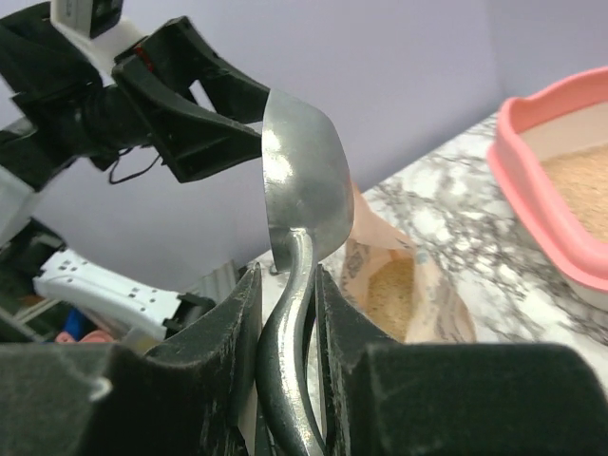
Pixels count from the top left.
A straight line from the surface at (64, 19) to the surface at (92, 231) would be fifty-nine centimetres long.
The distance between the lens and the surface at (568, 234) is forty-one centimetres.
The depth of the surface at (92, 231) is seventy-six centimetres.
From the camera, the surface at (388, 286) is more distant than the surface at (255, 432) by forty centimetres.
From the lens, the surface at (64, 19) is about twenty-five centimetres away.
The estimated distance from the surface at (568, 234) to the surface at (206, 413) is forty-six centimetres.
